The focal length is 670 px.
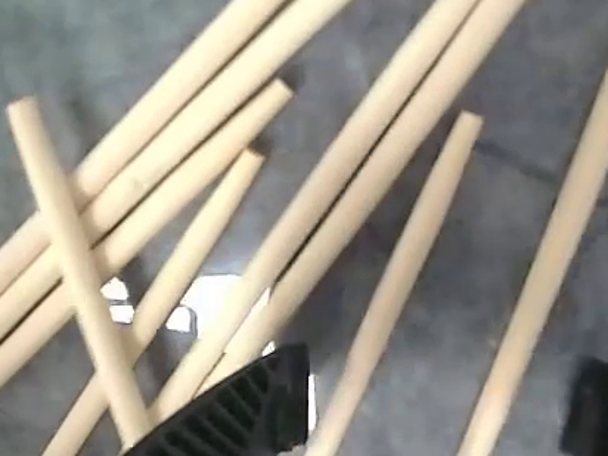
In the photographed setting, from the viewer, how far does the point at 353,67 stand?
0.11 meters

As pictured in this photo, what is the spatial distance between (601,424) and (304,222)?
0.193ft

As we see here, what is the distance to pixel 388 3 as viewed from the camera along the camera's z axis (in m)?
0.11

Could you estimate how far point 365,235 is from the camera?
0.399 ft

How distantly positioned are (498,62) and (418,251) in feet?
0.11

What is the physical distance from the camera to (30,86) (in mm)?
124

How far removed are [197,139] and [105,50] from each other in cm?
2.2

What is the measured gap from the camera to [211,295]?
129 millimetres

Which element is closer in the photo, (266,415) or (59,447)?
(266,415)

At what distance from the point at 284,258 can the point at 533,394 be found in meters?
0.05

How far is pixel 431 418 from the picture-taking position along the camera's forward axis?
12.9cm

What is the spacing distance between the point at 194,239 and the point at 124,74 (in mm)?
31

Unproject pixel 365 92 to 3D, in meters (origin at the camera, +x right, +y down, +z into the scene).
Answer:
(0.010, -0.023, 0.114)

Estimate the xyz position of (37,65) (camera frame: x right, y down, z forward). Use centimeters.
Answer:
(-4.7, -2.9, 12.3)

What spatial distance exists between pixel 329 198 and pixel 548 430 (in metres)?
0.06

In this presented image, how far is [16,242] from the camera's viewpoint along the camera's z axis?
0.13 metres

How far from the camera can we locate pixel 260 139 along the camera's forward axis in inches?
4.72

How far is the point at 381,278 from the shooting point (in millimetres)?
123

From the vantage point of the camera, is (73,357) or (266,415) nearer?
(266,415)

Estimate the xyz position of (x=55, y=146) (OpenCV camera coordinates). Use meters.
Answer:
(-0.045, -0.015, 0.126)

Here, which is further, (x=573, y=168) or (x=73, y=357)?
(x=73, y=357)
